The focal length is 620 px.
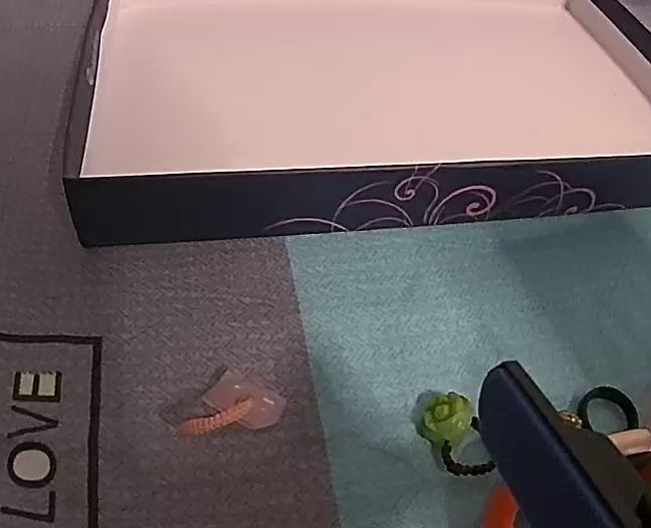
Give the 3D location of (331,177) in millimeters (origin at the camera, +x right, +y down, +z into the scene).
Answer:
(2, -28, 199)

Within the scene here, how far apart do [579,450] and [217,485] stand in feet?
0.332

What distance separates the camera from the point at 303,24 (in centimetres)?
31.2

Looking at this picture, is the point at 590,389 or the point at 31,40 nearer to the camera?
the point at 590,389

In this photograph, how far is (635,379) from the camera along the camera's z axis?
0.191 metres

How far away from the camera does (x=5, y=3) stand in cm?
31.2

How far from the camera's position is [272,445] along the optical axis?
167mm

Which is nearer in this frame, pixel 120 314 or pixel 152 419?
pixel 152 419

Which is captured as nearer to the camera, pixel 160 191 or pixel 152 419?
pixel 152 419

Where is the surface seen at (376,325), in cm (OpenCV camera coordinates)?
(1.6, 2.0, 19.8)

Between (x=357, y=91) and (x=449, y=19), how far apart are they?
10.3 cm

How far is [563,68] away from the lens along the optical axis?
12.43 inches

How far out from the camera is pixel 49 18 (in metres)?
0.303

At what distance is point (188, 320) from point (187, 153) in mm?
79

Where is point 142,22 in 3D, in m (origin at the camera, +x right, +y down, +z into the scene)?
(-0.096, -0.129, 0.303)

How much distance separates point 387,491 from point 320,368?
43 mm

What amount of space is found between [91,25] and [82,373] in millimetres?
163

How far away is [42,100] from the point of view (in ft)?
0.832

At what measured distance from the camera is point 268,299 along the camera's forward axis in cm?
19.9

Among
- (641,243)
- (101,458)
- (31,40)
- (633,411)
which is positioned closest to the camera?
(101,458)

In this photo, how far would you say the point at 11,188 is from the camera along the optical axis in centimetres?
21.6

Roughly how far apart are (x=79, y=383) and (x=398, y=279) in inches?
4.29

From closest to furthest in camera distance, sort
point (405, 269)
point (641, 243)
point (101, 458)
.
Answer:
point (101, 458), point (405, 269), point (641, 243)
